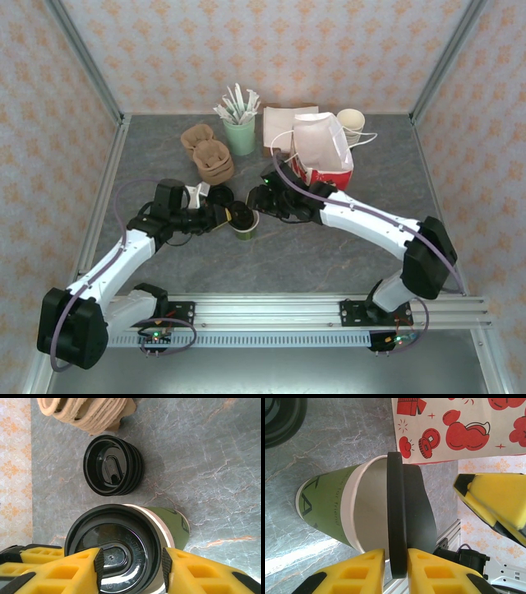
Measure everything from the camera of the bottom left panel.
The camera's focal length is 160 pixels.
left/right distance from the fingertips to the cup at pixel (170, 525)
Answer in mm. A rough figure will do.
right by 38 mm
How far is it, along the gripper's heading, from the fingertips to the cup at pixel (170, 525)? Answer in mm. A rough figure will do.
62 mm
